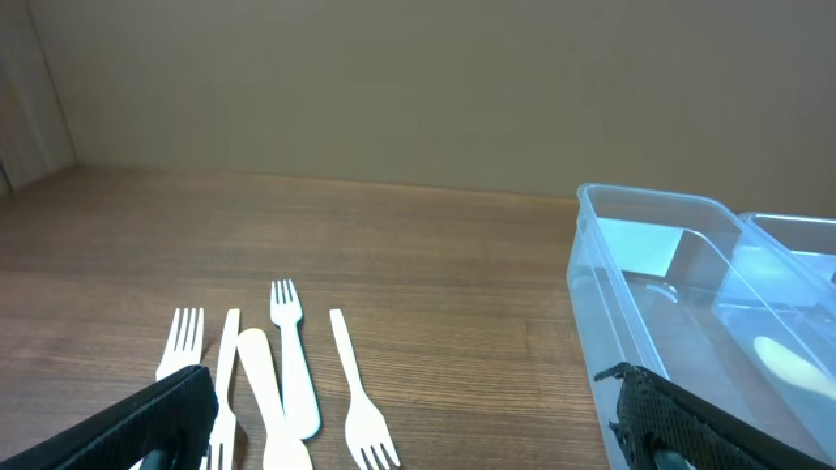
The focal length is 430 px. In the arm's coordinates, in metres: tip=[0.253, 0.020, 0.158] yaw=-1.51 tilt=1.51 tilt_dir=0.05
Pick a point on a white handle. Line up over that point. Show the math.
White handle: pixel (297, 387)
Where the gripper would land: below the picture
Offset right in the picture ≈ -0.072 m
Offset up in the picture ≈ 0.137 m
Picture right, in the arm's axes = (cos(yaw), sin(yaw)) = (cos(-1.51), sin(-1.51)) = (0.061, -0.998)
Picture up, in the arm's axes = (-sin(yaw), cos(yaw)) = (0.998, 0.061)
Move = offset right × picture right + offset up × picture up = -0.072 × (0.061, -0.998) + 0.137 × (0.998, 0.061) = (0.132, 0.080) m
New position = tip + move = (0.253, 0.020) + (0.132, 0.080) = (0.385, 0.100) m
Distance to move = √(0.132² + 0.080²) = 0.154 m
Lined up before moving (within 0.02 m)? 0.154 ≥ 0.02, so no
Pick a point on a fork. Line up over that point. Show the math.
Fork: pixel (367, 431)
Where the gripper would land: below the picture
Offset right in the picture ≈ -0.021 m
Offset up in the picture ≈ 0.106 m
Picture right, in the arm's axes = (cos(yaw), sin(yaw)) = (cos(-1.51), sin(-1.51)) = (0.061, -0.998)
Picture up, in the arm's axes = (-sin(yaw), cos(yaw)) = (0.998, 0.061)
Move = offset right × picture right + offset up × picture up = -0.021 × (0.061, -0.998) + 0.106 × (0.998, 0.061) = (0.105, 0.027) m
New position = tip + move = (0.253, 0.020) + (0.105, 0.027) = (0.358, 0.047) m
Distance to move = √(0.105² + 0.027²) = 0.108 m
Lined up before moving (within 0.02 m)? 0.108 ≥ 0.02, so no
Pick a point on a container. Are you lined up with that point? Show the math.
Container: pixel (698, 307)
Where the gripper would land: below the picture
Offset right in the picture ≈ 0.284 m
Offset up in the picture ≈ 0.254 m
Picture right, in the arm's axes = (cos(yaw), sin(yaw)) = (cos(-1.51), sin(-1.51)) = (0.061, -0.998)
Picture up, in the arm's axes = (-sin(yaw), cos(yaw)) = (0.998, 0.061)
Move = offset right × picture right + offset up × picture up = 0.284 × (0.061, -0.998) + 0.254 × (0.998, 0.061) = (0.271, -0.268) m
New position = tip + move = (0.253, 0.020) + (0.271, -0.268) = (0.524, -0.248) m
Distance to move = √(0.271² + (-0.268)²) = 0.381 m
Lined up (within 0.02 m)? 0.381 ≥ 0.02, so no
